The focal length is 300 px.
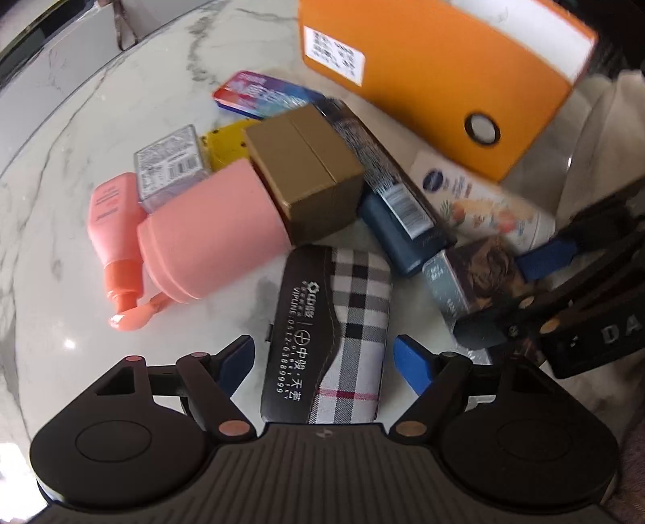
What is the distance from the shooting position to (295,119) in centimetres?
14.5

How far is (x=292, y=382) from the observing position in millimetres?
140

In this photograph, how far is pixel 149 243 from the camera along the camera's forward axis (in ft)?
0.422

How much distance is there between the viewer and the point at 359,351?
14.5 cm

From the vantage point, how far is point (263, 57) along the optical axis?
25.1cm

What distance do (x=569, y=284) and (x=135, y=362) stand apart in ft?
0.506

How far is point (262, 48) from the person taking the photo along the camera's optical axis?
0.843 ft

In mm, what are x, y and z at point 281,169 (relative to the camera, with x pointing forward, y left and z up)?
(134, 20, 46)

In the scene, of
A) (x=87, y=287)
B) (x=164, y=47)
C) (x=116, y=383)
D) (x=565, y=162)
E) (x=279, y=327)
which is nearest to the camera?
(x=116, y=383)

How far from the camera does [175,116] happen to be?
226 mm

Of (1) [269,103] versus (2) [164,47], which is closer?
(1) [269,103]

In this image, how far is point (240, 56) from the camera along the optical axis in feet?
0.832

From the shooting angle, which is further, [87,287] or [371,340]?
[87,287]

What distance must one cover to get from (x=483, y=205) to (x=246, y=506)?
0.643 feet

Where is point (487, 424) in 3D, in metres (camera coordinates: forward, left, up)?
(0.055, -0.038, -0.036)

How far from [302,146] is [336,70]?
140mm

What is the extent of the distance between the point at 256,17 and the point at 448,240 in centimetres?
37.9

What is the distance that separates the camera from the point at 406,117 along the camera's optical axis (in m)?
0.208

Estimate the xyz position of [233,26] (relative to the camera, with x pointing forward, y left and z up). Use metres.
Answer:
(0.281, 0.117, 0.313)

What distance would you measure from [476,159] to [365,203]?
9.5 cm

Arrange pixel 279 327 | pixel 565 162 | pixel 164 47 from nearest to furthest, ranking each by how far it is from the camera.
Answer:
pixel 279 327, pixel 565 162, pixel 164 47

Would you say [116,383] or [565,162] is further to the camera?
[565,162]

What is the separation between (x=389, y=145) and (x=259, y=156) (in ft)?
0.382
